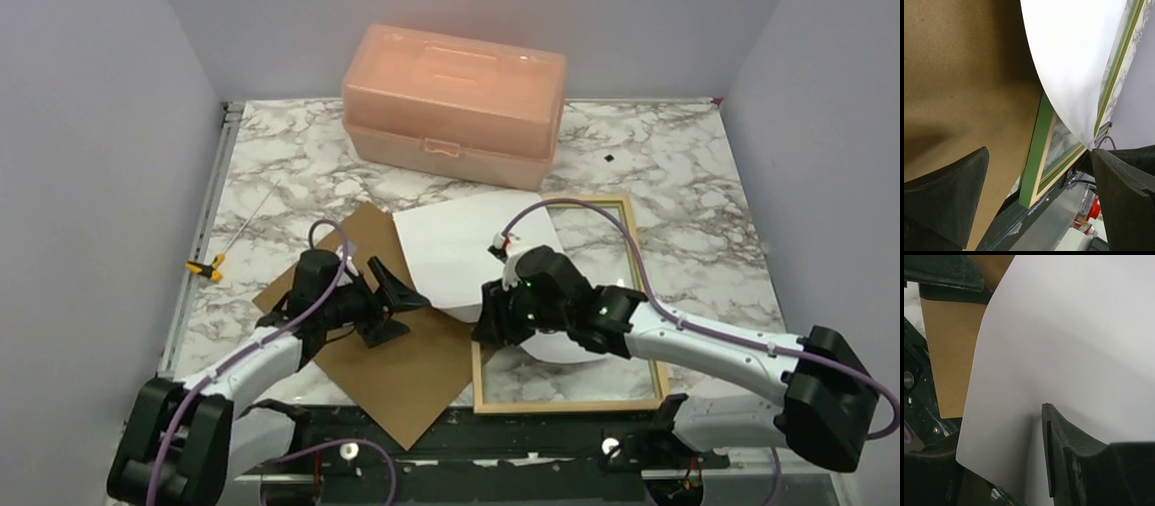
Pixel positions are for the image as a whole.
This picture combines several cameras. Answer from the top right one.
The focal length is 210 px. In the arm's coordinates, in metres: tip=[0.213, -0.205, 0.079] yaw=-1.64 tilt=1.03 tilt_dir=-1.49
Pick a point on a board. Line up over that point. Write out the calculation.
Board: pixel (949, 78)
Where the gripper would land: (979, 124)
Gap right in the picture ≈ -0.011 m
Gap up in the picture ≈ 0.048 m
Picture right, in the arm's axes = (cos(yaw), sin(yaw)) = (cos(-1.64), sin(-1.64)) = (-0.069, -0.998)
Picture up, in the arm's axes = (-sin(yaw), cos(yaw)) = (0.998, -0.069)
Move = gap right × picture right + gap up × picture up = -0.011 × (-0.069, -0.998) + 0.048 × (0.998, -0.069) = (0.049, 0.008) m
Target = tip + move = (0.213, -0.205) + (0.049, 0.008) = (0.262, -0.197) m
Length of the move = √(0.049² + 0.008²) = 0.050 m
Lined up before moving (within 0.02 m)? 0.050 ≥ 0.02, so no
